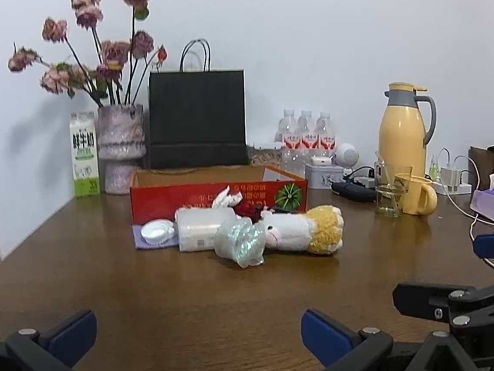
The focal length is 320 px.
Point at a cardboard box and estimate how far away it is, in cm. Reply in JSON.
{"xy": [163, 191], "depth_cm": 53.1}
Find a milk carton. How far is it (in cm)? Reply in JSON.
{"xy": [83, 135], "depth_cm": 78.3}
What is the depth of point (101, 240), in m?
0.488
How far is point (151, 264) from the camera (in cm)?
40.1
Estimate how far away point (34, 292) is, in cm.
33.1
